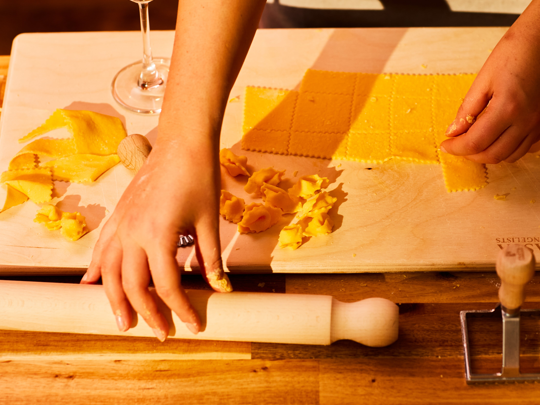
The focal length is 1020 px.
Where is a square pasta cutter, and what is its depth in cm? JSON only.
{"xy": [510, 314], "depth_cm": 85.3}
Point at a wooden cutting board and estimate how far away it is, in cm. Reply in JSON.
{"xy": [361, 192], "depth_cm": 99.6}
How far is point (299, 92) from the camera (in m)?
1.08
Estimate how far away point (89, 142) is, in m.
1.03
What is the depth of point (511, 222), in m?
0.97
